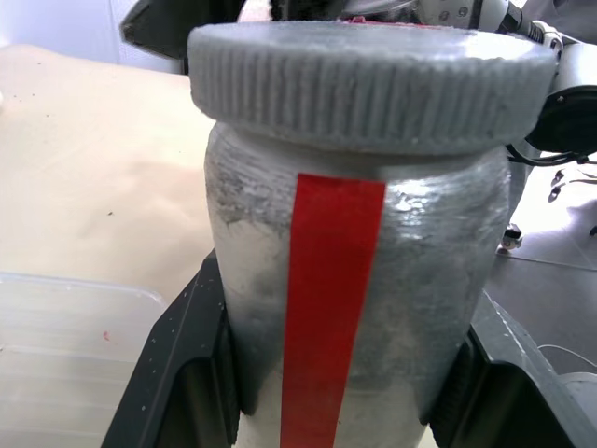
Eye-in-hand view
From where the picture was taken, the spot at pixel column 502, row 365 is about 5.7 cm away.
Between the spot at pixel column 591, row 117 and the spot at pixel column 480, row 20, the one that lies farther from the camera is the spot at pixel column 591, row 117.
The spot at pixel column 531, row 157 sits 34.0 cm from the camera.
